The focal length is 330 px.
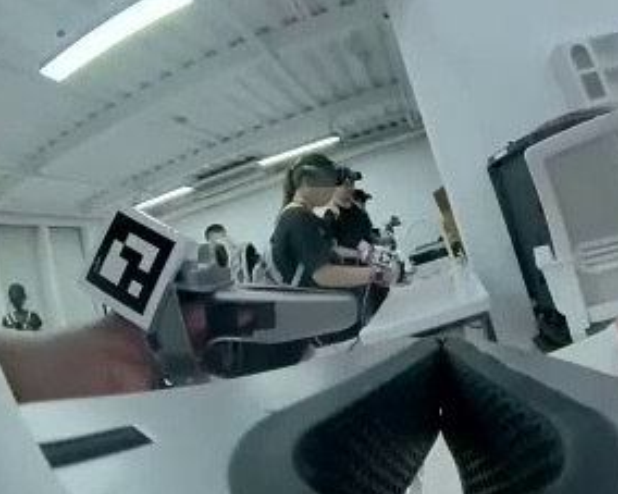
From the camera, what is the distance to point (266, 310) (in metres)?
0.24

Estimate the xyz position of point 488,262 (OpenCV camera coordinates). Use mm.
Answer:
(952, 113, 1626)

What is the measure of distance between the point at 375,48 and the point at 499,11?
1308 millimetres

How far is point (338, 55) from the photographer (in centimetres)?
300.4

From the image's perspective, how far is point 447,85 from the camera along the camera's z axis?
1.70m

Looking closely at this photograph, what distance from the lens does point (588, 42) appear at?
171.4 cm

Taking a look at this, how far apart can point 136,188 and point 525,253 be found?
519.7cm

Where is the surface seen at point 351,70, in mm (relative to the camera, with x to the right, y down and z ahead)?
(364, -1910, 3318)

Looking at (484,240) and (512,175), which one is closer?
(512,175)

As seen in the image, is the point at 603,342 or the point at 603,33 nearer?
the point at 603,342

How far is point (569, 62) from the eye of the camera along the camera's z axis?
179.6 centimetres

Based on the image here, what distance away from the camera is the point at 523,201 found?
130.9cm

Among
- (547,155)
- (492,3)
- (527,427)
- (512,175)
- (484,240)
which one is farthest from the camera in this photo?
(492,3)

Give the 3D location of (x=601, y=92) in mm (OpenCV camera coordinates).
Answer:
(2253, -1200, 1714)

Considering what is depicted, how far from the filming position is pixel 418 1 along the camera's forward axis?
5.630 ft

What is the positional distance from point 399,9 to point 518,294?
198.5 centimetres

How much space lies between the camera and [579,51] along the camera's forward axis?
5.752 feet

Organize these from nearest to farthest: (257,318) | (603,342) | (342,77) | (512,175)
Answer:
1. (257,318)
2. (603,342)
3. (512,175)
4. (342,77)

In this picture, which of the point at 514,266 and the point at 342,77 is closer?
the point at 514,266

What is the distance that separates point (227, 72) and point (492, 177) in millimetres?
2335

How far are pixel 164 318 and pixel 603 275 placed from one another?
88.5cm

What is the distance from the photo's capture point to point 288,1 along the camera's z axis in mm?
2139

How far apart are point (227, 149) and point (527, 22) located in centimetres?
399.8
